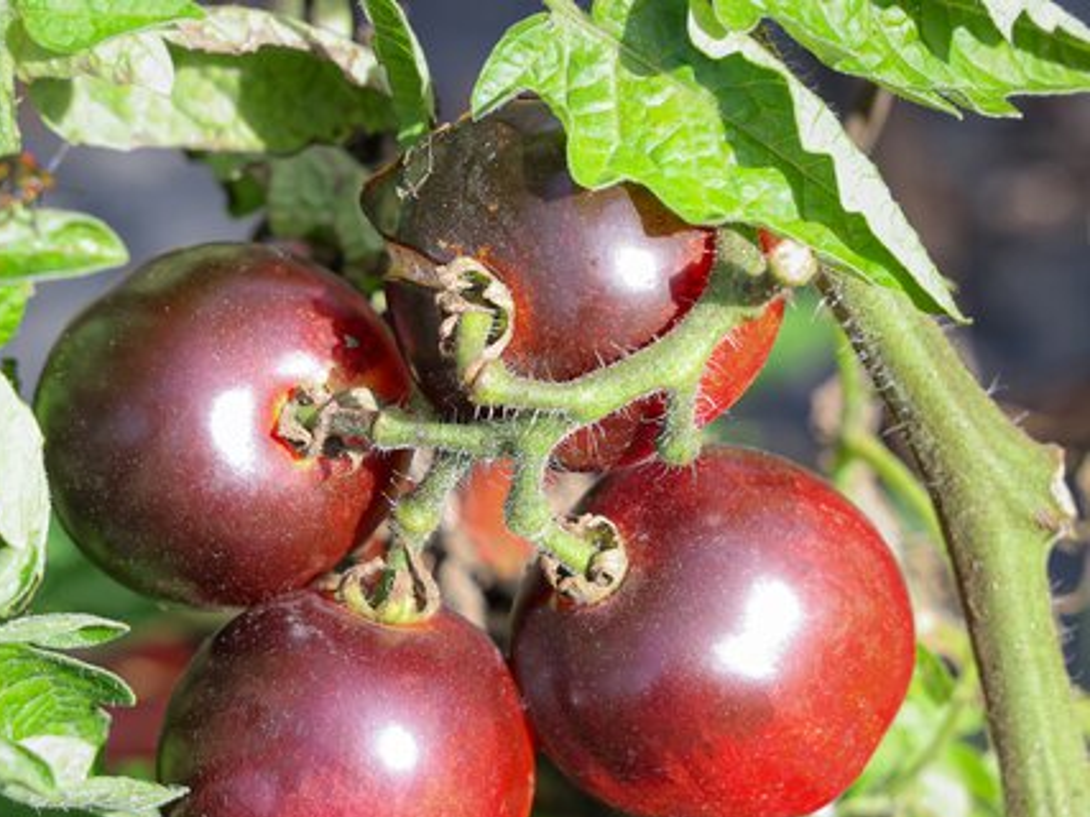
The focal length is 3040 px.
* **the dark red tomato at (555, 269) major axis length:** 47 millimetres.
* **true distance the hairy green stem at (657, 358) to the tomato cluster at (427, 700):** 49 millimetres.
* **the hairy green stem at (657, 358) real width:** 6 millimetres.
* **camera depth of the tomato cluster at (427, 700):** 359 millimetres.
